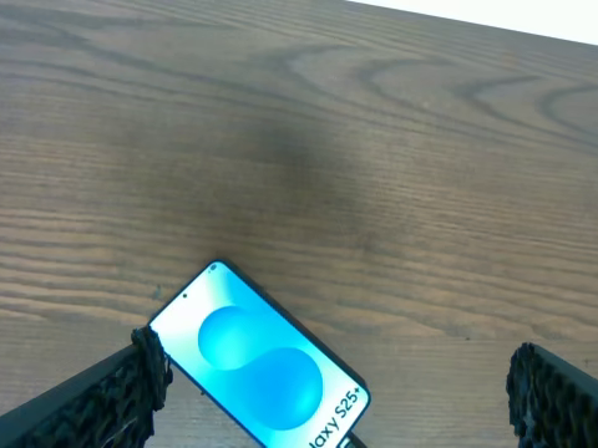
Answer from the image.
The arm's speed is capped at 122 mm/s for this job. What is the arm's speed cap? The arm's speed is capped at 122 mm/s.
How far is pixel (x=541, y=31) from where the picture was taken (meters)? 0.451
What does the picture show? A phone with a bright blue screen lies on a dark wooden surface between two black gripper fingers.
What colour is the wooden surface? Dark greyish brown
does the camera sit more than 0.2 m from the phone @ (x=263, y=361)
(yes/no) yes
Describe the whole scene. A dark brown wooden surface with visible grain fills most of the view, with a plain white area at the top right. A phone with a lit blue screen reading "Galaxy S25+" lies at an angle near the bottom. Black ridged gripper fingers show at the lower left and right edges.
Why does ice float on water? Ice floats because it is less dense than liquid water.
